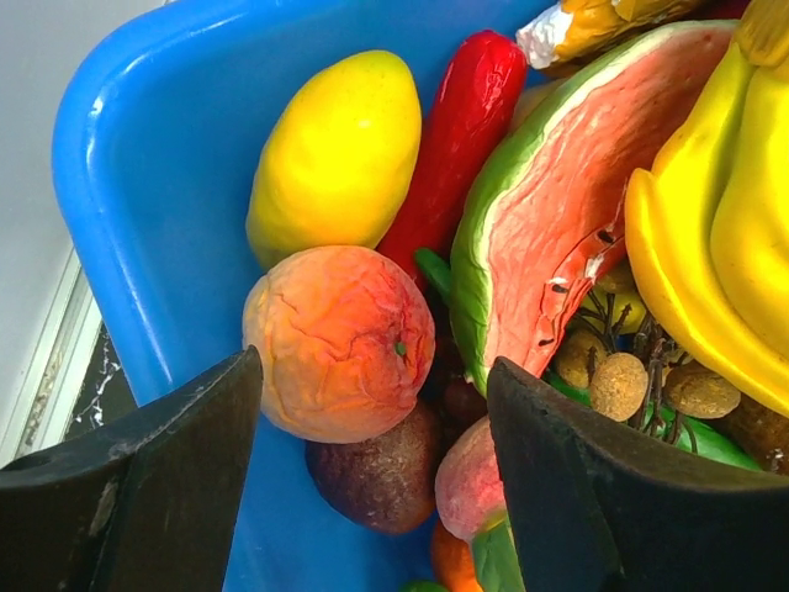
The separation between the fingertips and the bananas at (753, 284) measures 10 centimeters.
